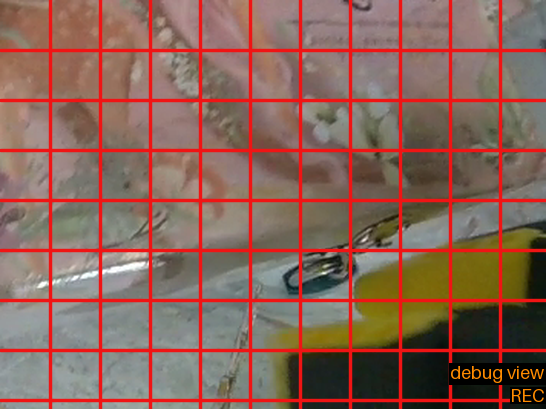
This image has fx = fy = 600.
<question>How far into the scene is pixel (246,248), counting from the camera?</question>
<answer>13.6 centimeters</answer>
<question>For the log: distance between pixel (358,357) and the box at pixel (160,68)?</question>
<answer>7.7 centimeters</answer>
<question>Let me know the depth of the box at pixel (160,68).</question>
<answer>13.4 centimeters</answer>
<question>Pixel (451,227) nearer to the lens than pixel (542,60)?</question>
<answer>No</answer>
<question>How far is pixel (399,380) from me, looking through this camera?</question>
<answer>12.3 centimeters</answer>
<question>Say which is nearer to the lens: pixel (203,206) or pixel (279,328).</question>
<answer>Pixel (203,206)</answer>
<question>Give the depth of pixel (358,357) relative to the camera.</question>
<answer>12.9 centimeters</answer>
